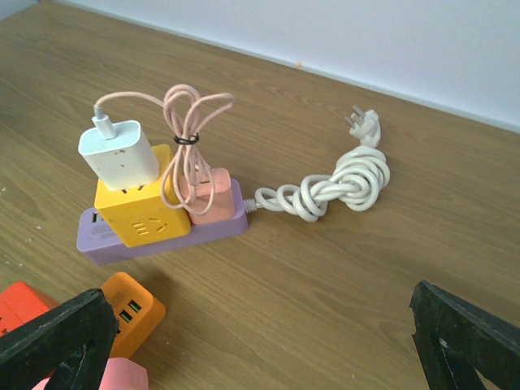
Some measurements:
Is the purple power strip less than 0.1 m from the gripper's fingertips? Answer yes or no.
No.
